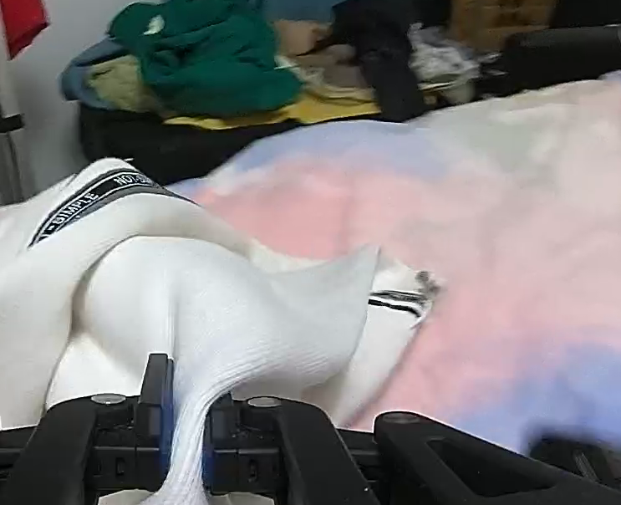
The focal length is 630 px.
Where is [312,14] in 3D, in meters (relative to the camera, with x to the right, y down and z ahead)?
(0.024, -0.721, 1.815)

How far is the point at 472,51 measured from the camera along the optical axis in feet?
5.917

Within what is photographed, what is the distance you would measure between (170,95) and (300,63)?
1.340 ft

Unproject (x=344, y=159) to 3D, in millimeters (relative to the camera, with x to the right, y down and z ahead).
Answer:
(36, -93, 628)

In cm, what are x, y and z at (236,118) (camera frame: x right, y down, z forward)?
(-15.7, -28.9, 131.8)

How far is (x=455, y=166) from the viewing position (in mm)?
658

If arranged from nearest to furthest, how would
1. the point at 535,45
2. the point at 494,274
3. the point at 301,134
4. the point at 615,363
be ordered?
1. the point at 615,363
2. the point at 494,274
3. the point at 301,134
4. the point at 535,45

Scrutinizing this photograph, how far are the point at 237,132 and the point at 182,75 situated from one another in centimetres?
17.4

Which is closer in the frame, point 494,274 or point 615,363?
point 615,363

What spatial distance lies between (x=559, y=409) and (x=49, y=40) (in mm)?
1607

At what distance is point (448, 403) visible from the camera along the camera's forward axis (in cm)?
38.4

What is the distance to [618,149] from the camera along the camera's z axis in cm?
72.3

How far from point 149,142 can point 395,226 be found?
2.776ft

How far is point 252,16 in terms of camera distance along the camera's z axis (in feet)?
4.868

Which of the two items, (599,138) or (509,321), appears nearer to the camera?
(509,321)

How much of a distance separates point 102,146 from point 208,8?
438 mm

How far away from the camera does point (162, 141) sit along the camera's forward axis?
126.3 centimetres

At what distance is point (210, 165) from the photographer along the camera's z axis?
125.8 cm

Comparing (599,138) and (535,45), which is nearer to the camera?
(599,138)

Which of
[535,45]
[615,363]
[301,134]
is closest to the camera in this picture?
[615,363]

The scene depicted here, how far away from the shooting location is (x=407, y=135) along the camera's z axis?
684 millimetres

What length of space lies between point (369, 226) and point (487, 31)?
1.498m

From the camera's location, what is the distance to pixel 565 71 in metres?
1.304
